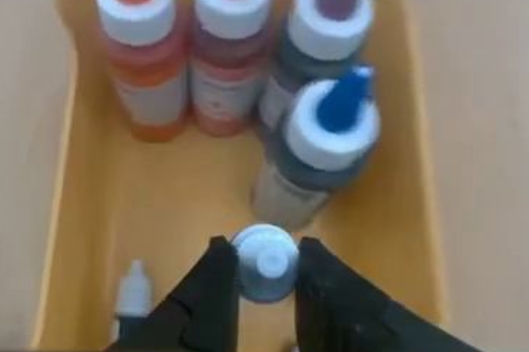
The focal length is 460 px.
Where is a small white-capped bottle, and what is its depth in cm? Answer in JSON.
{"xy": [263, 257], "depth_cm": 9.9}
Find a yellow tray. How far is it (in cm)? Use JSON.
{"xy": [83, 207], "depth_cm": 21.2}
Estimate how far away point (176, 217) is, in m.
0.24
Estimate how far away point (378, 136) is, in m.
0.20
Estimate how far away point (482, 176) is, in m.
0.25
